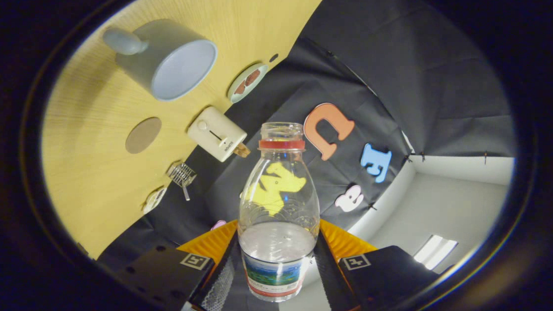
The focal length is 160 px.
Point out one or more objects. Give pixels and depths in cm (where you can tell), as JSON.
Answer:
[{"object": "small wire rack", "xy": [182, 174]}, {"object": "small cream toaster", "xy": [217, 133], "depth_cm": 44.5}, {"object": "clear plastic bottle", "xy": [278, 208]}, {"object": "round brown coaster", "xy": [143, 134], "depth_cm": 26.5}, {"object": "grey mug", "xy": [166, 60], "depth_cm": 8.1}, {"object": "wooden table", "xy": [89, 169]}]

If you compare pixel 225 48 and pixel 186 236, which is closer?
pixel 225 48

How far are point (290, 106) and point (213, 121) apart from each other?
514 mm

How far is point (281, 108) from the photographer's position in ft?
2.721

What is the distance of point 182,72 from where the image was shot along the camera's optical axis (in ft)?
0.374

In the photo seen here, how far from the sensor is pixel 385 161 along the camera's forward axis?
1.113m

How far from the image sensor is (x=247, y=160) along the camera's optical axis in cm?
85.4

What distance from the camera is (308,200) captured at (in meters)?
0.101

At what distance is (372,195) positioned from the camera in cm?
117.1

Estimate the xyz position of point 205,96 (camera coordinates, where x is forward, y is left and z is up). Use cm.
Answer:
(42.0, 20.9, 20.1)

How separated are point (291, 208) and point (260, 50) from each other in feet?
1.775

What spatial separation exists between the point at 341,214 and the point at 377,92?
1.059 meters

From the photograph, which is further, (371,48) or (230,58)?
(371,48)

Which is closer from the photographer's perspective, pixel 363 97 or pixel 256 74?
pixel 256 74

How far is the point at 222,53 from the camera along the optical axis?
11.20 inches

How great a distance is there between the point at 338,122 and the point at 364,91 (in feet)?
1.131

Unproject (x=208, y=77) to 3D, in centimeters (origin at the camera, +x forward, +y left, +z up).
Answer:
(33.8, 17.1, 22.4)

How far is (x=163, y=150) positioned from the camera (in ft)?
1.443
